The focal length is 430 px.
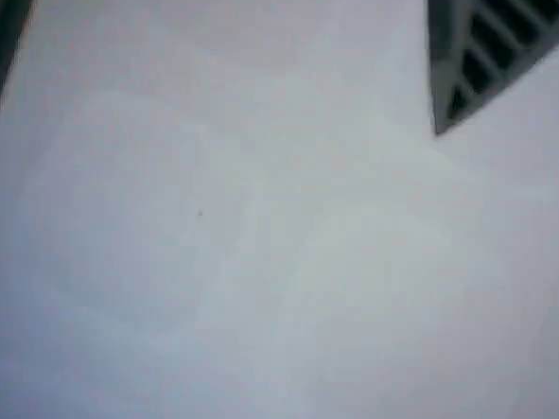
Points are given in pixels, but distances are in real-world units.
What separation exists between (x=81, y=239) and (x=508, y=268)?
233mm

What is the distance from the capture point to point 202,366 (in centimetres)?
23.6

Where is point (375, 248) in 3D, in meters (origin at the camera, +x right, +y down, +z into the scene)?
(0.053, 0.021, 0.233)

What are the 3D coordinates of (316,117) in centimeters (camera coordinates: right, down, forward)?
(2.0, -5.0, 23.5)

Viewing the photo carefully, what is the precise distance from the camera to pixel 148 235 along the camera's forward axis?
0.238 m

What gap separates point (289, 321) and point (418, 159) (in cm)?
11.3

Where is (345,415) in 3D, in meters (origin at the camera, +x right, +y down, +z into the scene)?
(0.036, 0.113, 0.233)

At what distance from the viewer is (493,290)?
23.1cm

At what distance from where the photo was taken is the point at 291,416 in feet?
0.768

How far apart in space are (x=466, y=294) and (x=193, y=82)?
189 millimetres

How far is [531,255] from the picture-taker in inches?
9.07

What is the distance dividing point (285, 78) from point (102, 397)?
0.203 m

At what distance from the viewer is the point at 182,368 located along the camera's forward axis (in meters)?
0.237

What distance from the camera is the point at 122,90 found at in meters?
0.236

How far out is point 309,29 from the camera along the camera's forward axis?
9.28 inches

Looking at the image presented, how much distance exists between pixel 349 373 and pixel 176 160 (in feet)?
0.496

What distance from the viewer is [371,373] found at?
233 millimetres

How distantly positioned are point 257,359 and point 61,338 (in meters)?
0.108
